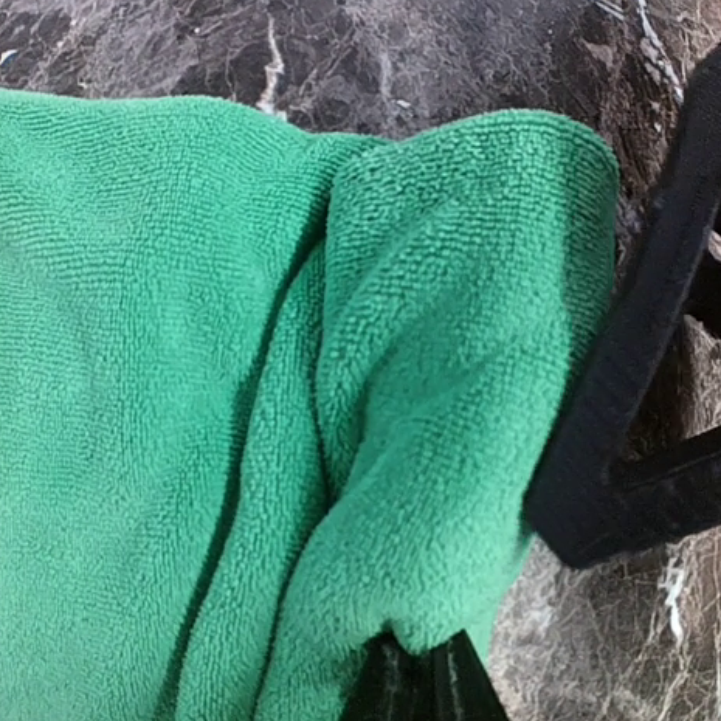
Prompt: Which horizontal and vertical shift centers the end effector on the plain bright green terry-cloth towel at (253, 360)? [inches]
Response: left 1.4, then up 1.8

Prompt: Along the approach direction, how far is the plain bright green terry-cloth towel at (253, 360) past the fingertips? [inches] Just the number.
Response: 1.4

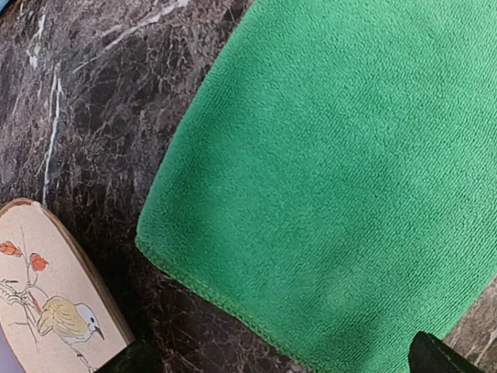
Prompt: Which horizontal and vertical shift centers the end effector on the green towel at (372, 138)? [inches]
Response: right 1.3, then up 2.3

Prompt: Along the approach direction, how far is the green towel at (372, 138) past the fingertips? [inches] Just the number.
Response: 2.0

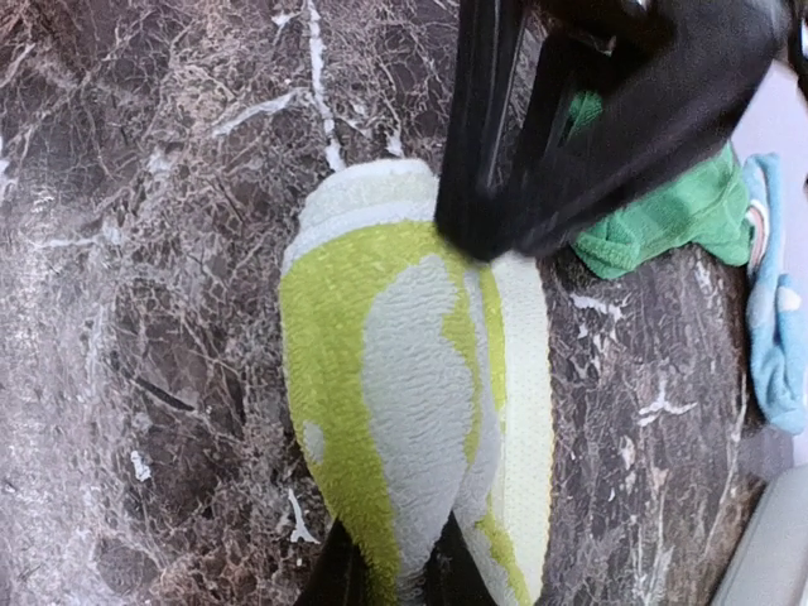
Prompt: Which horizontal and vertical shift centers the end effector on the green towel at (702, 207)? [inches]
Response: right 7.0, then up 2.0

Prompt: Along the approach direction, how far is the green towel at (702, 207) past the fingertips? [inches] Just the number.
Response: 5.6

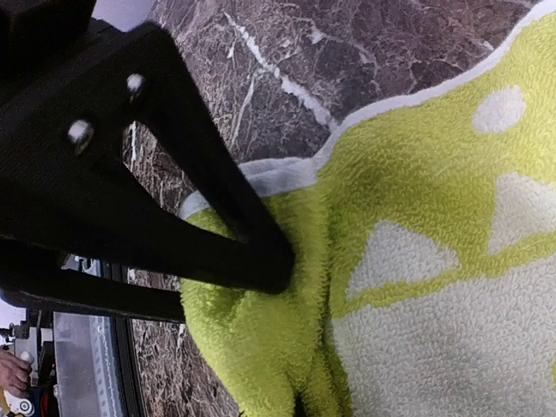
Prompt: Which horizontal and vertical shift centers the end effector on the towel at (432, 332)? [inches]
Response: right 1.3, then up 1.6

